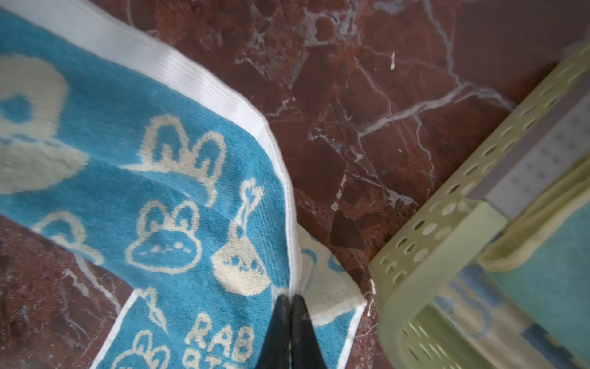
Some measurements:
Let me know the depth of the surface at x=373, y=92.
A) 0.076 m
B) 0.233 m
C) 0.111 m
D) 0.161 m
D)
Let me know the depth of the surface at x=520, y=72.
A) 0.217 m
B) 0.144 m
B)
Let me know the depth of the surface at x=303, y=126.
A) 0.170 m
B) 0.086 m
A)
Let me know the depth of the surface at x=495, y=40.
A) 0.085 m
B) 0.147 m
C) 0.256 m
B)
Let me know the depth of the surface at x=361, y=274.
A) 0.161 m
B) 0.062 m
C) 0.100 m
A)
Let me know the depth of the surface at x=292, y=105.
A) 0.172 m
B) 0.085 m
A)
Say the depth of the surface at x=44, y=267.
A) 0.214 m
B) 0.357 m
A)
